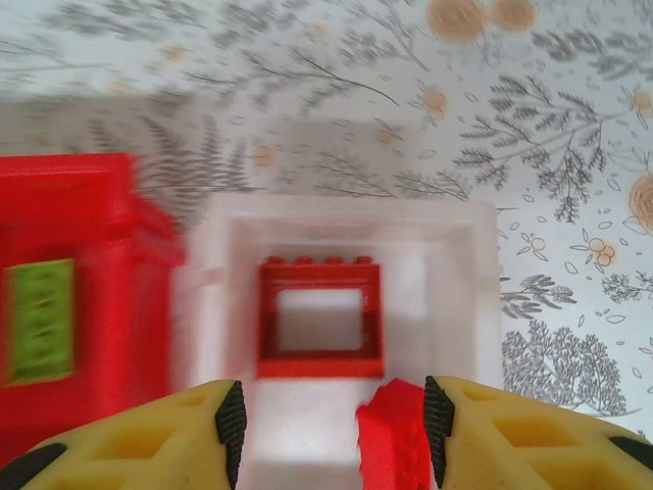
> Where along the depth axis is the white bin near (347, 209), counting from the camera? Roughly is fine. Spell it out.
Seventeen centimetres
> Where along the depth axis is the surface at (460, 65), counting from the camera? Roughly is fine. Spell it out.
Twenty-seven centimetres
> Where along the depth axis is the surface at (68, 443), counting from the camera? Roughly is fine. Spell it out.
Six centimetres
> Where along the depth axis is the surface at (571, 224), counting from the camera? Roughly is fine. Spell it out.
Twenty-five centimetres
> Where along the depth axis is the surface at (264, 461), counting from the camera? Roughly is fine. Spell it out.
Twenty-two centimetres
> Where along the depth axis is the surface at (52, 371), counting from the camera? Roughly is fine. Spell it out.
Twenty-one centimetres
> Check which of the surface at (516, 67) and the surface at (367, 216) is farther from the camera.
The surface at (516, 67)
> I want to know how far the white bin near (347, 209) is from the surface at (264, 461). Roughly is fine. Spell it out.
Fifteen centimetres
